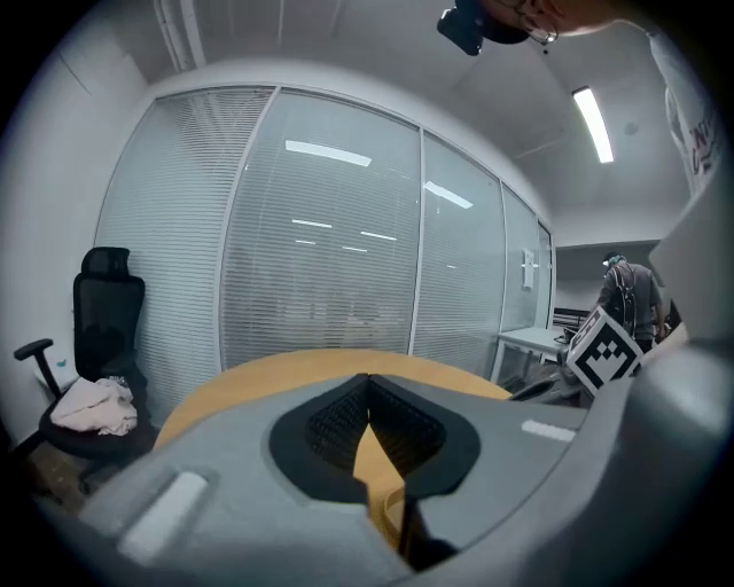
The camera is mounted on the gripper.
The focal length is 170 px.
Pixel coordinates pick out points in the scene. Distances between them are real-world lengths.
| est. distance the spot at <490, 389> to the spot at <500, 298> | 130.7 centimeters |
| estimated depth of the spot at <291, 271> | 82.9 centimeters |
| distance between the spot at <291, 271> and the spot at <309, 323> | 28.6 centimeters |
